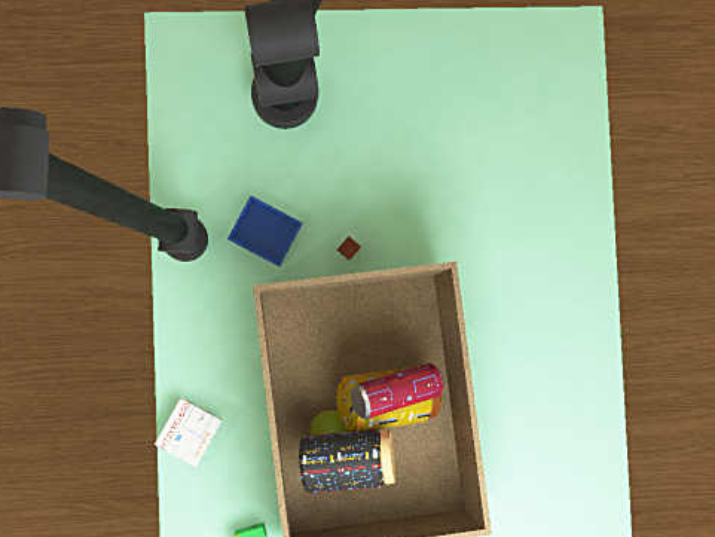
### From this vantage point, how far off is the can near (397, 390)? Round it.
5 ft

### Checking: how far is the spot at pixel (659, 95) from my camera right now? Round it.
8 ft

### How far does the box near (188, 432) lie from the point of view of this shot? Round it.
5 ft

### distance camera the spot at pixel (308, 42)
Round it.
4 ft

### So how far away from us is the spot at pixel (454, 332) in this picture? Round it.
5 ft

### Depth estimate for the spot at pixel (308, 444), please. Round it.
5 ft

### From where this photo was taken, how far away is the spot at pixel (317, 316)? Round it.
5 ft

### I want to know how far the box near (188, 432) is from the spot at pixel (317, 316). Round it.
1 ft

